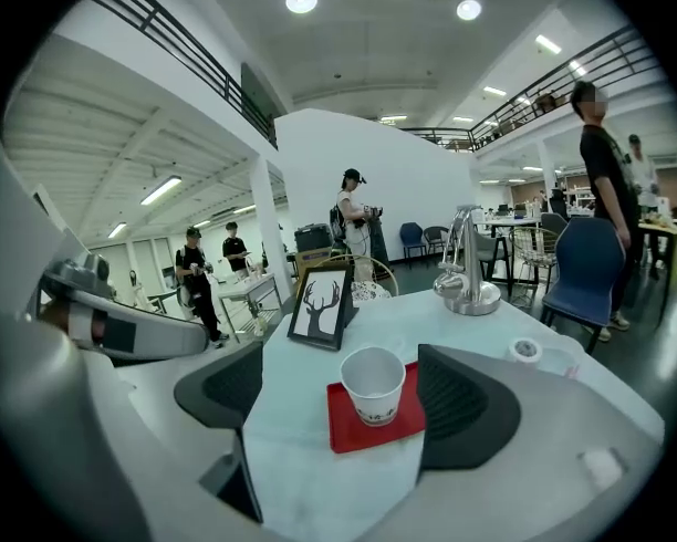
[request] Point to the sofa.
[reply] Can't see any sofa
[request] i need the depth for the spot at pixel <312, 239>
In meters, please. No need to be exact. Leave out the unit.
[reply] 2.5
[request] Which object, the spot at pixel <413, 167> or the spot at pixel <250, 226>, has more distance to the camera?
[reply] spot at pixel <250, 226>
